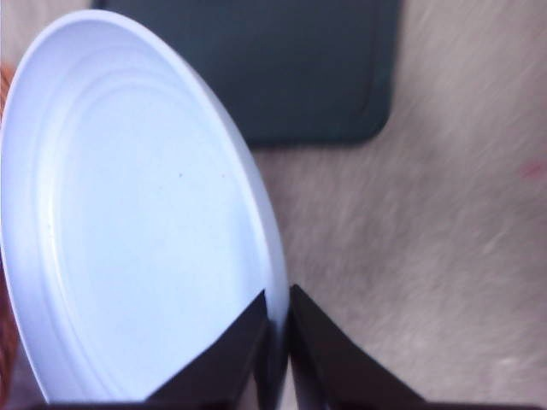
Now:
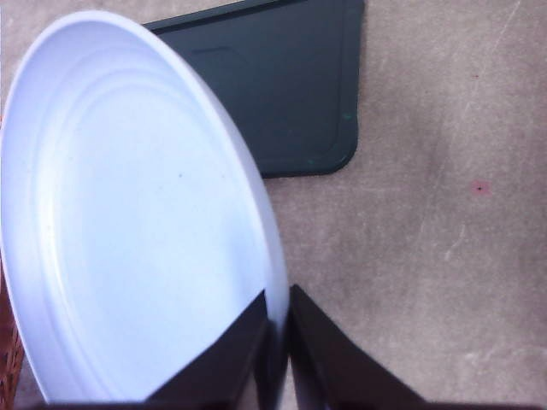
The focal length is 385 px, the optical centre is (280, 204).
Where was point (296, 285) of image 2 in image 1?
on the gripper
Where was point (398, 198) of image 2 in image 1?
[435, 179]
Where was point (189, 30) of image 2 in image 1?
out of view
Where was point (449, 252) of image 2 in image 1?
[491, 244]
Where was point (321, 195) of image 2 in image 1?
[345, 170]
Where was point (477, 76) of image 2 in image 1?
[537, 36]
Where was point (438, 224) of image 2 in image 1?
[479, 211]
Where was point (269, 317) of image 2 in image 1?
on the gripper
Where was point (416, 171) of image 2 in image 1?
[458, 147]
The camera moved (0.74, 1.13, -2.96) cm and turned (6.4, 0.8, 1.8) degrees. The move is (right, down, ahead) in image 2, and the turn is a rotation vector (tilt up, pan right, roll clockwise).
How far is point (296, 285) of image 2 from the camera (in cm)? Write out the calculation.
Same point in image 1: it moves with the camera, so can't triangulate
Depth ≈ 12.5 cm
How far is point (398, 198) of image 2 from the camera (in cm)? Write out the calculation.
Same point in image 1: (435, 179)
Lens distortion: small
Corrected for the turn = (435, 179) rotated by (-6.4, -0.8, -1.8) degrees = (428, 217)
Parallax in x = 428 − 398 = 30 px
Pixels from centre = 428 − 280 = 148 px
Depth = (focal length × move right − pixels from centre × move ahead) / parallax = (385 × 0.74 − 148 × (-2.96)) / 30 = (284.9 − (-438.08)) / 30 = 722.98 / 30 = 24.1 cm
